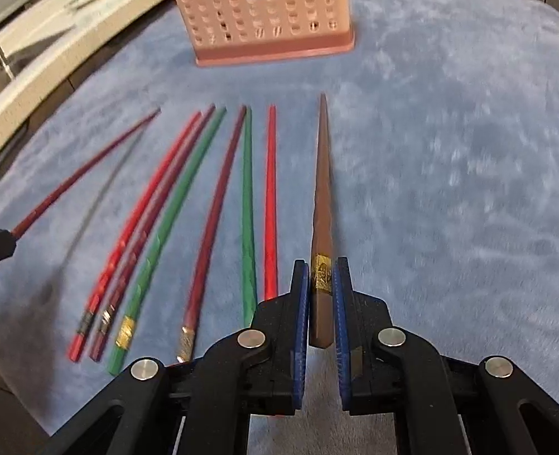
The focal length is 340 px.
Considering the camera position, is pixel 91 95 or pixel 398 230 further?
pixel 91 95

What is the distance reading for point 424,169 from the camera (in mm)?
217

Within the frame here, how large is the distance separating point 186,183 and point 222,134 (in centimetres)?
5.6

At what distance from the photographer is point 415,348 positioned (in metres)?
0.07

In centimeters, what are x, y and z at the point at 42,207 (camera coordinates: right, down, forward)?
(-24.4, -1.2, 29.3)

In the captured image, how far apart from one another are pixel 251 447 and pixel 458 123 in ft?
0.85

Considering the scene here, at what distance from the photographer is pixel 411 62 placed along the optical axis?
0.29 m

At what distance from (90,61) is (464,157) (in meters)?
0.59

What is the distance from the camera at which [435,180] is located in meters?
0.21

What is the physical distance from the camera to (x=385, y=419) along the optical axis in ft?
0.48

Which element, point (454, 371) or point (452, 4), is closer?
point (454, 371)

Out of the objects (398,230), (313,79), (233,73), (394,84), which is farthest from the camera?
(233,73)

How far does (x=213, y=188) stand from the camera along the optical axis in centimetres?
25.1

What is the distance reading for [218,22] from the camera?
0.31 m

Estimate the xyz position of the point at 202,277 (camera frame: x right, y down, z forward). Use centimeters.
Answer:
(-4.8, 3.1, 21.1)

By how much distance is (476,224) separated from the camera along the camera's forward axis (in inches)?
7.33

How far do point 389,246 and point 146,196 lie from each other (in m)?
0.18

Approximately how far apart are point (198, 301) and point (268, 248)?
0.05 meters

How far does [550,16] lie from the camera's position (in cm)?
30.5

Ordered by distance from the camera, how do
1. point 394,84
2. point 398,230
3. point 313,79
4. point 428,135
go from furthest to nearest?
1. point 313,79
2. point 394,84
3. point 428,135
4. point 398,230

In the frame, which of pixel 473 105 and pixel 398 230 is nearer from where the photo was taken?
pixel 398 230

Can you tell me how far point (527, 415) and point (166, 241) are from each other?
0.23m

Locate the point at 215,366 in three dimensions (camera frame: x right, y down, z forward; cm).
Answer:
(-1.4, 2.9, 6.9)
